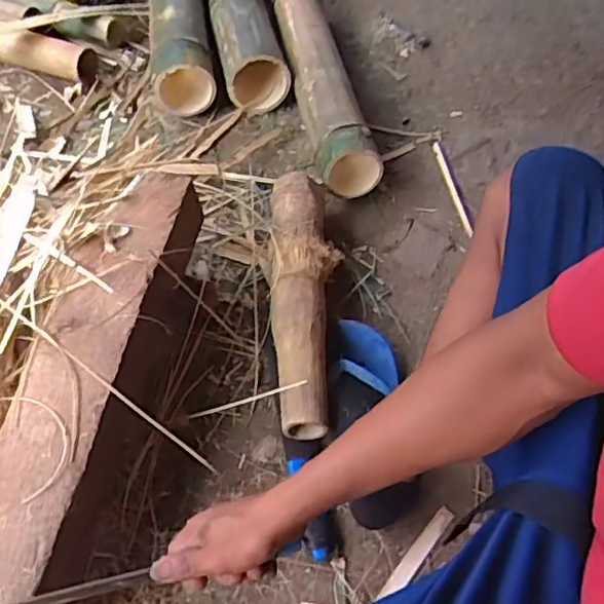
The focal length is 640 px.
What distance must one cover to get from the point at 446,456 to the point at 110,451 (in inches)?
18.94

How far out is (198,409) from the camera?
0.861 metres

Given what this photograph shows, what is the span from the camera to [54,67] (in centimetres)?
130.2

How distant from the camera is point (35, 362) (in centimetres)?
73.8

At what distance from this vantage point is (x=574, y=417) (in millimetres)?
469

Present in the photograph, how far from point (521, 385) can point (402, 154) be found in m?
0.844

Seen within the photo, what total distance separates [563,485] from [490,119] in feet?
3.334

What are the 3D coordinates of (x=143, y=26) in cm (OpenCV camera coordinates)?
(-36.3, -63.2, 146.2)

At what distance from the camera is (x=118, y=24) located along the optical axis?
1390 mm

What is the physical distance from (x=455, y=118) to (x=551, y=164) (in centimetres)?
76.7

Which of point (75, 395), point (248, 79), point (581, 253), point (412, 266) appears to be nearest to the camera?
point (581, 253)

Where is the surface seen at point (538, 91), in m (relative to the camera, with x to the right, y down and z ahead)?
(0.513, -0.455, 1.383)

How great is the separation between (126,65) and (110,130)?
215 mm

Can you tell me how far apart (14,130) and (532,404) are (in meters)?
1.139

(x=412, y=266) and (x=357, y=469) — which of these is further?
(x=412, y=266)

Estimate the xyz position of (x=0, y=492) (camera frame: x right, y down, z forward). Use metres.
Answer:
(-0.315, 0.199, 0.666)

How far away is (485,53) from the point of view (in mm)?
1471

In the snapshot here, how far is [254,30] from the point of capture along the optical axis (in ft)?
4.194

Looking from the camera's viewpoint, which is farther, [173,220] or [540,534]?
[173,220]

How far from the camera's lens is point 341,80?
1.130 m

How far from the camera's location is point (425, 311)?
39.66 inches

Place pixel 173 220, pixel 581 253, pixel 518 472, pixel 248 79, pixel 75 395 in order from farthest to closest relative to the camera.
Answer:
pixel 248 79 → pixel 173 220 → pixel 75 395 → pixel 581 253 → pixel 518 472

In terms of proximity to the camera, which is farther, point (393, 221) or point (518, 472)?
point (393, 221)
